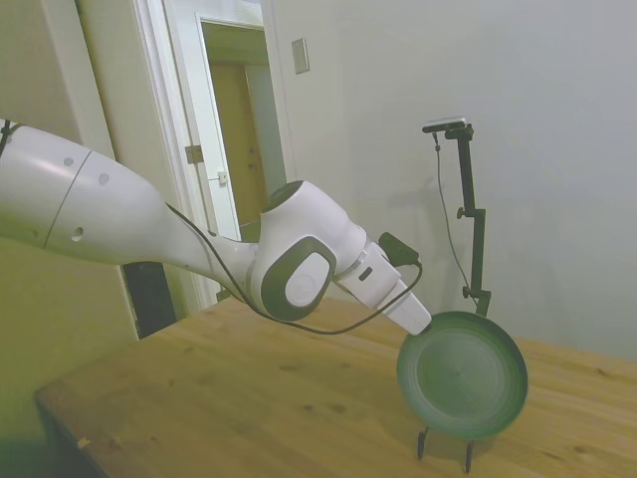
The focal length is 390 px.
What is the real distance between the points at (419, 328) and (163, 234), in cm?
34.9
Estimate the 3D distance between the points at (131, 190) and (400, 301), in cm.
34.2
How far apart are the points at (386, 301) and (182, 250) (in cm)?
27.7
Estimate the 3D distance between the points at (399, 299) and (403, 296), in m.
0.006
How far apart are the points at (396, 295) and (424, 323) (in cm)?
5.8
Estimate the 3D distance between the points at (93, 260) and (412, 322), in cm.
38.4
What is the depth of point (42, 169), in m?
0.344
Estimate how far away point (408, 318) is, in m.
0.518
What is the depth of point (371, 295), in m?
0.506
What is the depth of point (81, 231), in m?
0.360
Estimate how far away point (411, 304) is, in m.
0.514
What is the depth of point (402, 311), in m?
0.514
